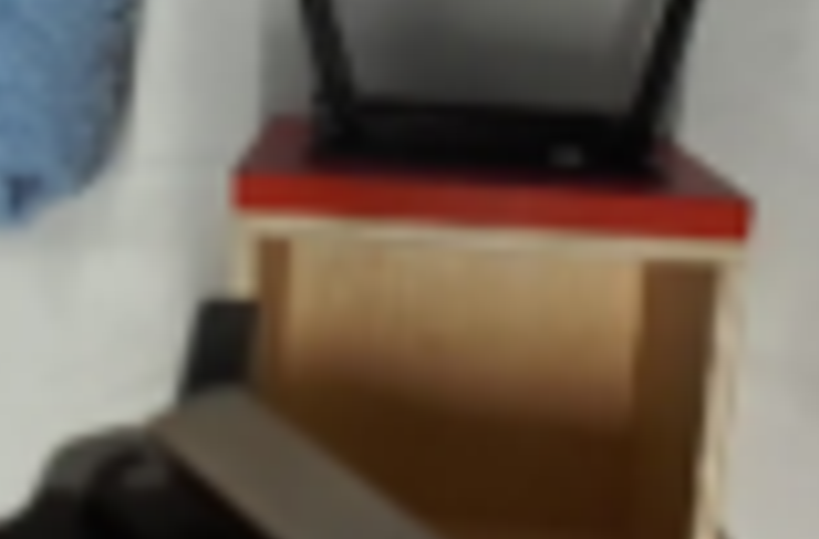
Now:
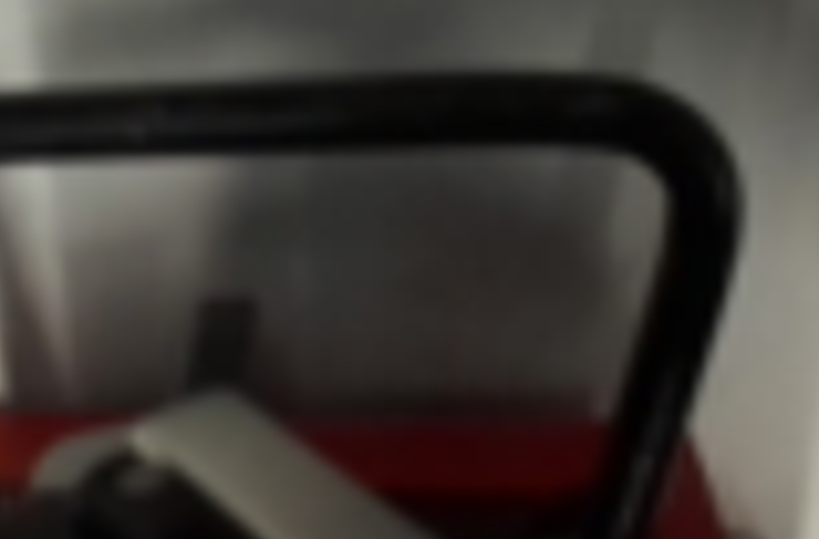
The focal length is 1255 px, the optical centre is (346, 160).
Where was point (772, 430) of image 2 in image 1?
hidden
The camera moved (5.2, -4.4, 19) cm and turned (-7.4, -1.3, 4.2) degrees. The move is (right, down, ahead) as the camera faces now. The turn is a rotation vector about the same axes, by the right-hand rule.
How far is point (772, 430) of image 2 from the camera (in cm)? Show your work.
In image 1: hidden, so can't triangulate
Depth by eye ≈ 19.4 cm
